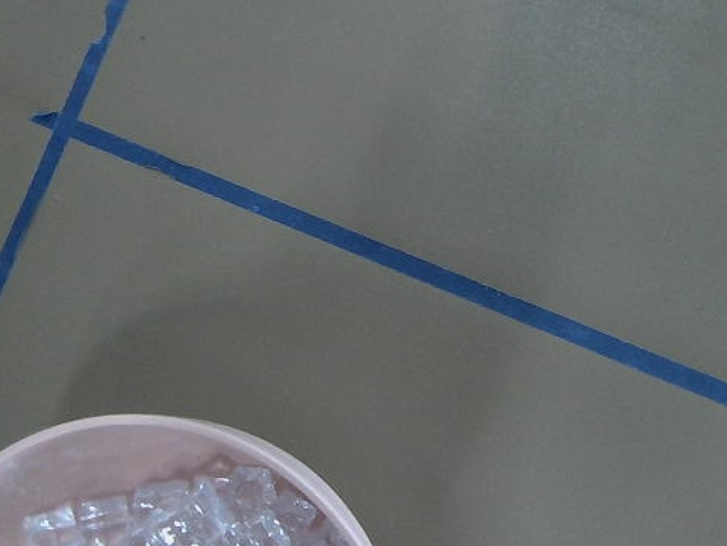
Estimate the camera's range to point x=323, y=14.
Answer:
It's about 355 millimeters away.
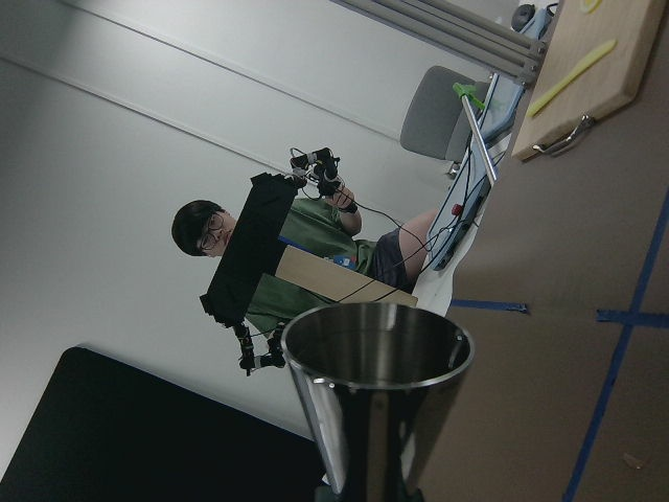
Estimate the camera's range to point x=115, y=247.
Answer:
It's about 2532 millimeters away.
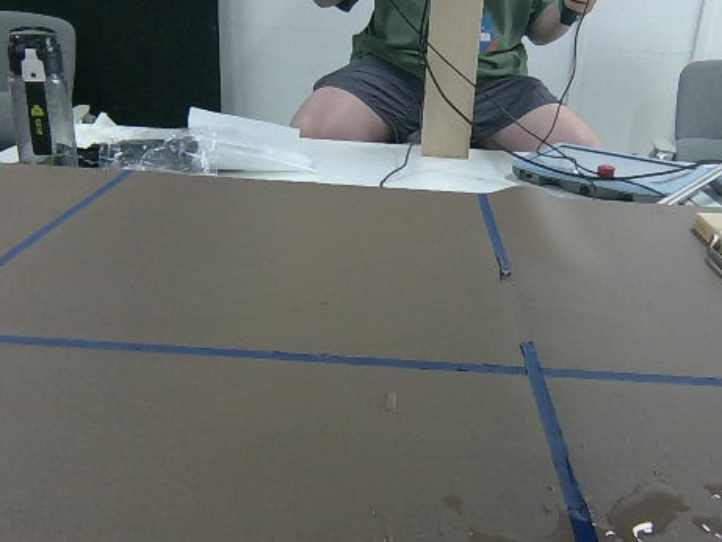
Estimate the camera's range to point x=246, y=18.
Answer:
It's about 2536 millimeters away.
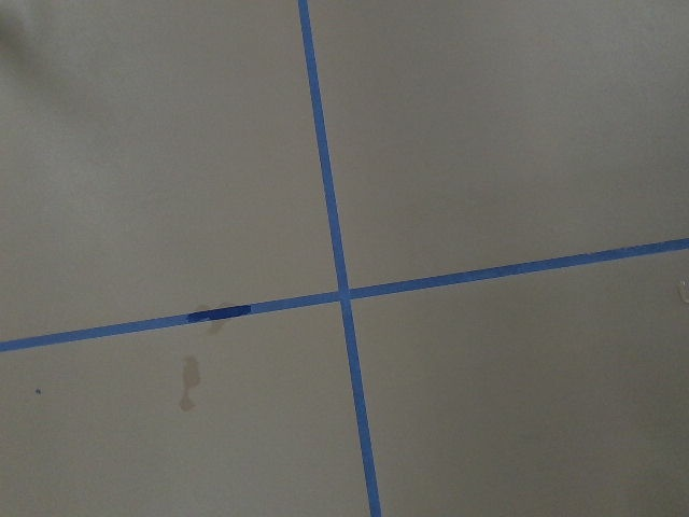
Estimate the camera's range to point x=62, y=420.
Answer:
It's about 490 millimeters away.
